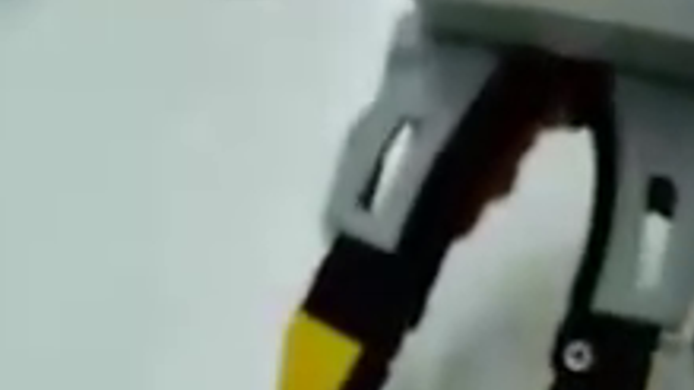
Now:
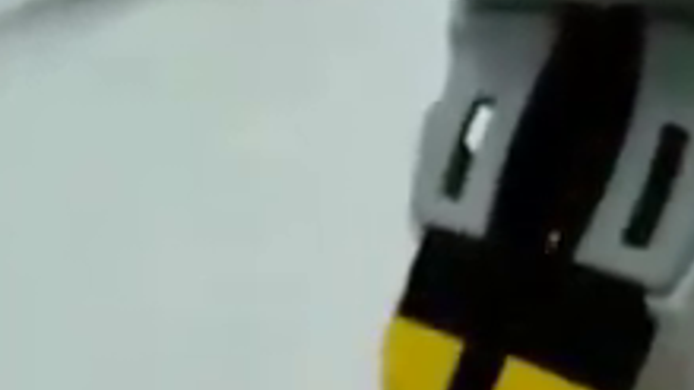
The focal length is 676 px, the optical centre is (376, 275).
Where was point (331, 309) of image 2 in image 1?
[268, 325]
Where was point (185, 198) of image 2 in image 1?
[121, 195]
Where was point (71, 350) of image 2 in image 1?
[10, 343]
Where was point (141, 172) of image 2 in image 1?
[75, 162]
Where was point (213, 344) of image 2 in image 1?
[155, 350]
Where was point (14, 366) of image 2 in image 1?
out of view
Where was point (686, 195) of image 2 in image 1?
moved
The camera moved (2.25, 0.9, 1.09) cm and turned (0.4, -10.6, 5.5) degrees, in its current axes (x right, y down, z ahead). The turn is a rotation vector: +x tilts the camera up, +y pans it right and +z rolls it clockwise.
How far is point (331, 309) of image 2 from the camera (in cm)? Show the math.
Same point in image 1: (268, 325)
Lens distortion: small
Without the rotation = (268, 325) rotated by (-0.4, 10.6, -5.5) degrees = (399, 333)
Parallax in x = 399 - 331 = 68 px
Pixels from centre = 399 - 376 = 23 px
Depth = (focal length * move right - pixels from centre * move ahead) / parallax = (676 * 2.25 - 23 * 1.09) / 68 = (1521 - 25.07) / 68 = 1495.93 / 68 = 22.0 cm
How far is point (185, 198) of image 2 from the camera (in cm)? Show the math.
Same point in image 1: (121, 195)
Lens distortion: too large to triangulate
Depth by eye ~ 28.8 cm
